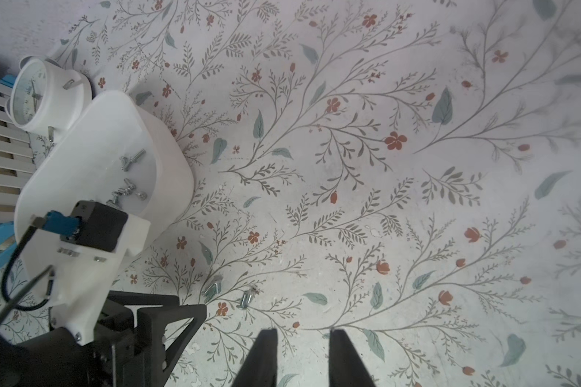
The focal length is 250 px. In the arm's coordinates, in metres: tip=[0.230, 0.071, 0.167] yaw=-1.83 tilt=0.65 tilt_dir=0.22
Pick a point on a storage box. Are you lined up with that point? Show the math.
Storage box: at (106, 134)
Spot straight below the gripper: (356, 277)
Offset right in the picture ≈ -0.324 m
Offset up in the picture ≈ 0.160 m
Picture right, in the arm's axes = (cos(yaw), sin(yaw)) = (cos(-1.83), sin(-1.83)) = (-0.256, -0.967)
Picture up, in the arm's axes = (-sin(yaw), cos(yaw)) = (0.967, -0.256)
Move = offset right * picture right + offset up * picture up = -0.324 * (-0.256, -0.967) + 0.160 * (0.967, -0.256) = (0.238, 0.272) m
Target = tip + move = (0.230, 0.071) + (0.238, 0.272) = (0.468, 0.343) m
Length of the move = sqrt(0.238^2 + 0.272^2) = 0.361 m
Lined up (within 0.02 m)? 0.361 >= 0.02, so no
